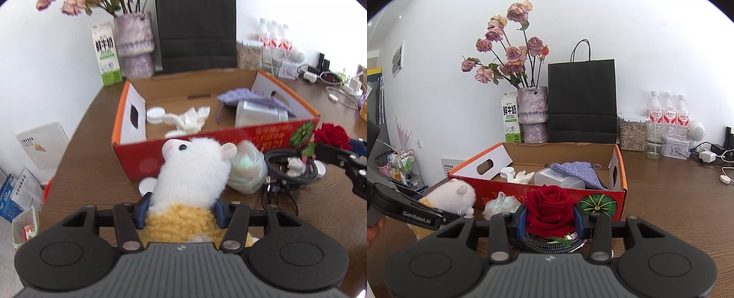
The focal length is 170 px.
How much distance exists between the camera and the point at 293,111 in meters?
0.279

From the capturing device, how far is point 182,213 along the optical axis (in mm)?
107

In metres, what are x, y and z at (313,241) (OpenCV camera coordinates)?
(0.056, 0.037, 0.049)

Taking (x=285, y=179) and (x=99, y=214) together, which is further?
(x=285, y=179)

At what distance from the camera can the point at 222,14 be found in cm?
39.5

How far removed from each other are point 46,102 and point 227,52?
0.832 m

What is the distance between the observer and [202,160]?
128 mm

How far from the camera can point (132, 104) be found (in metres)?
0.306

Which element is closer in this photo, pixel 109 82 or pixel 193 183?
pixel 193 183

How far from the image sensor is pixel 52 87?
0.578 m

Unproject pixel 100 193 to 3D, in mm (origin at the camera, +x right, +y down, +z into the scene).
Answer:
(-119, 58, 227)

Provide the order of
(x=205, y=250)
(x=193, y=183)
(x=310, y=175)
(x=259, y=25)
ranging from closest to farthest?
(x=205, y=250)
(x=193, y=183)
(x=310, y=175)
(x=259, y=25)

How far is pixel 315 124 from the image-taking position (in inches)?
8.73

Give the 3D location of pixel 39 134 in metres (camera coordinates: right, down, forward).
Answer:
(-0.814, -0.110, 0.726)

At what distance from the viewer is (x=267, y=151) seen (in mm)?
244

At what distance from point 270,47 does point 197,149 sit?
662mm

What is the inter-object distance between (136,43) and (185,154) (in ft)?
1.573

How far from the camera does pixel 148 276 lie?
0.043 meters

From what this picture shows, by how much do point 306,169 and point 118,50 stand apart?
1.940ft

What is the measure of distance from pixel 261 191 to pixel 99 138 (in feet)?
1.014

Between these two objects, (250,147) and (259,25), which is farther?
(259,25)

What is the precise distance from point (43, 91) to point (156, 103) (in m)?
0.648

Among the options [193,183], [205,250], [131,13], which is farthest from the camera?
[131,13]
